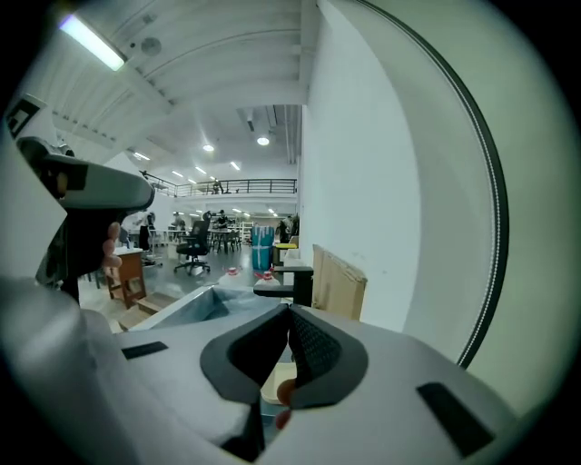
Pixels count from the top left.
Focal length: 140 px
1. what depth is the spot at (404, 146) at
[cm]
11.1 cm from the camera.
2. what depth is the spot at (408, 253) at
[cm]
11.8 cm from the camera.
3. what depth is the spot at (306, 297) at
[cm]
35.6 cm from the camera.
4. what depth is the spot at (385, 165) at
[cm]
15.6 cm from the camera.
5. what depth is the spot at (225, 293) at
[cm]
58.3 cm from the camera.
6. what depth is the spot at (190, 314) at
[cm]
41.5 cm from the camera.
